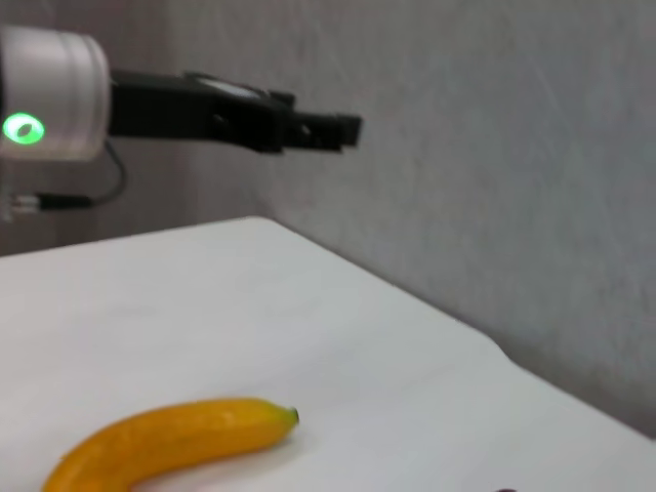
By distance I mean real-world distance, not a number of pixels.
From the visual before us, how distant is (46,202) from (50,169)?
1226mm

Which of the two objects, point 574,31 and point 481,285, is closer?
point 574,31

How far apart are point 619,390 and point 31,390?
50.6 centimetres

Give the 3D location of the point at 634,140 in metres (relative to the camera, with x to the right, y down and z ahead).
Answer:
(0.255, -0.091, 0.533)

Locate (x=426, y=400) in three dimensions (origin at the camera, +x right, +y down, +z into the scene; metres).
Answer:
(0.080, 0.133, 0.542)

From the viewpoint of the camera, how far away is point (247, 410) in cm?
44.1

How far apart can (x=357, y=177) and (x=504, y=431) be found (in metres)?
0.365

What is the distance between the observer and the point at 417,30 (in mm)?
670

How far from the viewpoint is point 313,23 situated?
0.780 meters

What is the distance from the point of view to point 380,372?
1.875 feet

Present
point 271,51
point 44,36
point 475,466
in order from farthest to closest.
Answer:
point 271,51, point 475,466, point 44,36

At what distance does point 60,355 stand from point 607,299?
1.588 feet

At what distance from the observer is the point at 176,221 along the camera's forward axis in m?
1.098

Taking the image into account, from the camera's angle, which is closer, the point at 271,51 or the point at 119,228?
the point at 271,51

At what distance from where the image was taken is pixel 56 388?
1.610 ft

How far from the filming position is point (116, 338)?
1.853 ft

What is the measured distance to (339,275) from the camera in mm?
754

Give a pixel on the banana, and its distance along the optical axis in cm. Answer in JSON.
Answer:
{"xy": [169, 440], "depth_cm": 41.2}
